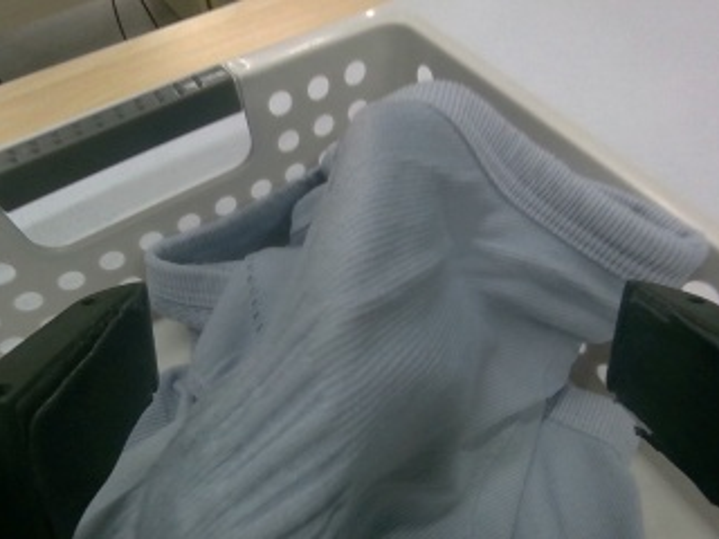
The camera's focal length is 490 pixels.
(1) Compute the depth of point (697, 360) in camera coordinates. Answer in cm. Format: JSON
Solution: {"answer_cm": 7.4}
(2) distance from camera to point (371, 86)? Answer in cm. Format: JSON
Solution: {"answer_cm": 17.8}
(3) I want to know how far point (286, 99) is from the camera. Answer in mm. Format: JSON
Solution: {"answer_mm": 162}
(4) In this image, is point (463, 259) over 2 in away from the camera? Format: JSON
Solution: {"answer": true}
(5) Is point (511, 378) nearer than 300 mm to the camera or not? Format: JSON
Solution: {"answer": true}
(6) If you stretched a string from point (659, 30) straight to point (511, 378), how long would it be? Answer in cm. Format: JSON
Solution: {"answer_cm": 28.2}
